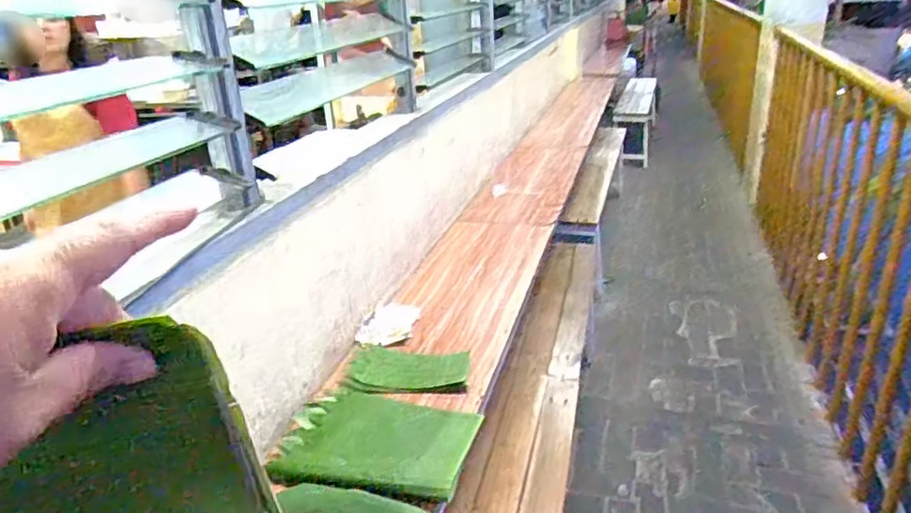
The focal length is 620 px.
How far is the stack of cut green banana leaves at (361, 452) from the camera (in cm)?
101.5
